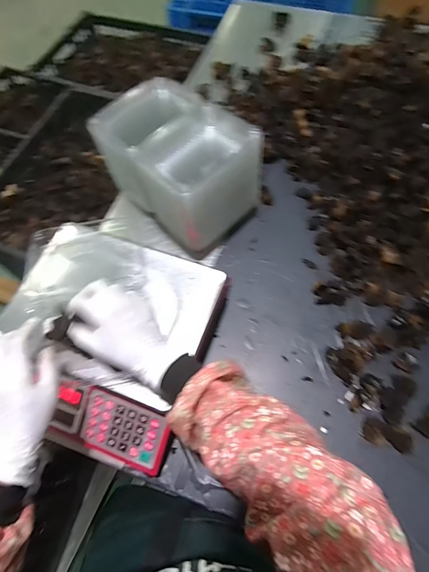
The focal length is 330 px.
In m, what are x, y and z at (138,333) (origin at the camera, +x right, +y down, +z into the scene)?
(-0.087, 0.054, 0.372)

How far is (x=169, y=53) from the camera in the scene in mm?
1034

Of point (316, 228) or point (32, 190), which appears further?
point (32, 190)

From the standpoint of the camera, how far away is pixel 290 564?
0.236 metres

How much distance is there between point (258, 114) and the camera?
0.738 m

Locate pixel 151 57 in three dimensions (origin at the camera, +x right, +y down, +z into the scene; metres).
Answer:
(-0.200, -0.720, 1.027)

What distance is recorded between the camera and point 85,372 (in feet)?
1.447

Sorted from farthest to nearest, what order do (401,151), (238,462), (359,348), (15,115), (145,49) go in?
(15,115) → (145,49) → (401,151) → (359,348) → (238,462)

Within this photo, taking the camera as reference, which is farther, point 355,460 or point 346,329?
point 346,329

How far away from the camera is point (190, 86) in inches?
32.71

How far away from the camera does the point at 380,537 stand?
23.8cm

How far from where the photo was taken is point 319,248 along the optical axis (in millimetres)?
628

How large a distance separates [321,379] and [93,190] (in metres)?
0.668

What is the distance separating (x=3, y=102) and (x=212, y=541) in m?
1.793

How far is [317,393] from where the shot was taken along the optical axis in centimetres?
52.2

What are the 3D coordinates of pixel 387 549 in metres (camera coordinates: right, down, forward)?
(0.123, 0.187, 0.231)

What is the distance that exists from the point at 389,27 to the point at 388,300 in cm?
70.8

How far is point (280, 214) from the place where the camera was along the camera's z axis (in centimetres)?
67.1

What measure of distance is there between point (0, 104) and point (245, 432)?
1.747 m

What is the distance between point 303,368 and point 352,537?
0.310 meters

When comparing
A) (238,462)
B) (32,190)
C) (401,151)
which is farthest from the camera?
(32,190)

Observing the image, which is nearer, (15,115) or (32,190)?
(32,190)

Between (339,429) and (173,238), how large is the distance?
433 mm
